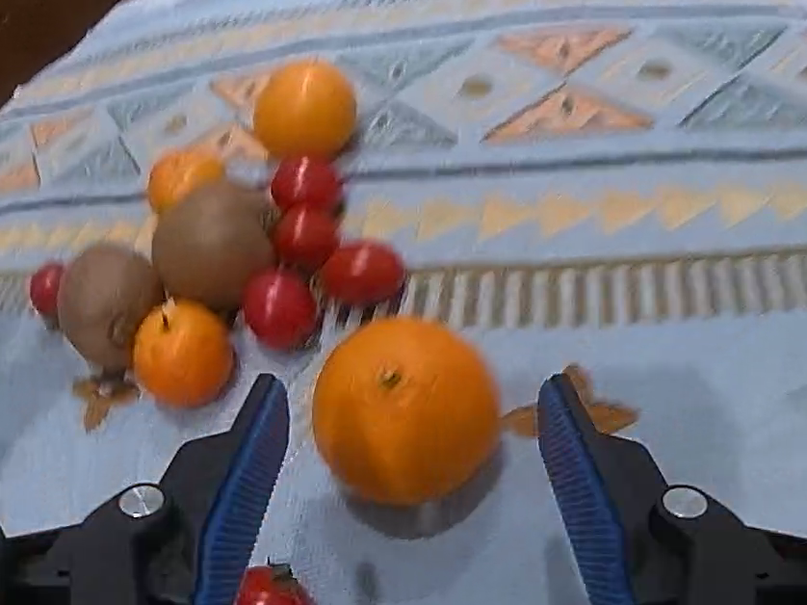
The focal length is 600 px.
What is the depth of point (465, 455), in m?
0.164
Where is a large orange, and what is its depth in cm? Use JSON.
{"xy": [406, 410], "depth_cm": 15.7}
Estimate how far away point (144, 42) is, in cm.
48.8
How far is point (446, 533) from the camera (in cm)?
17.4
